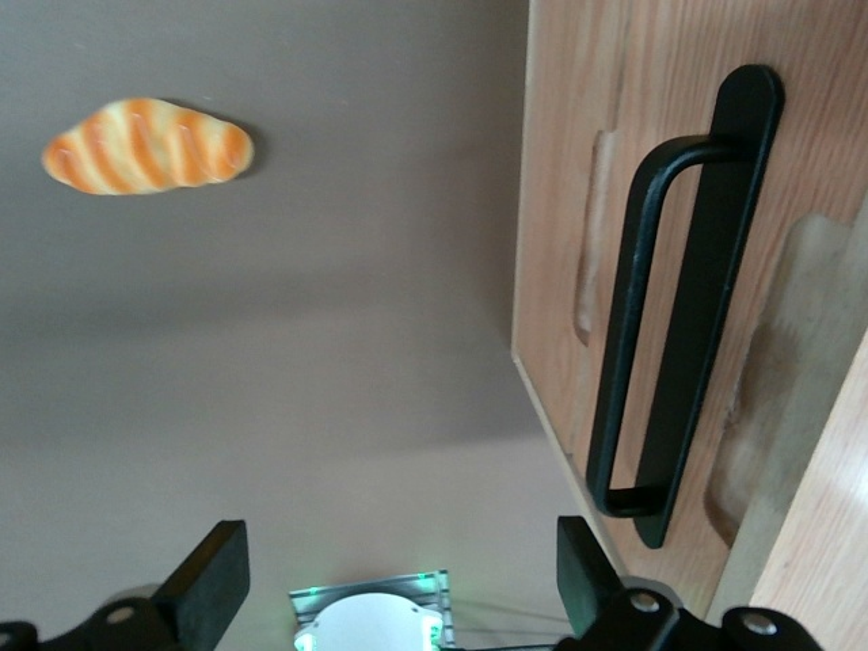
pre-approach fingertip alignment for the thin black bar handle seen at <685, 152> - 9 cm to the right / 11 cm up
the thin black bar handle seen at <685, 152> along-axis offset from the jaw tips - 2 cm
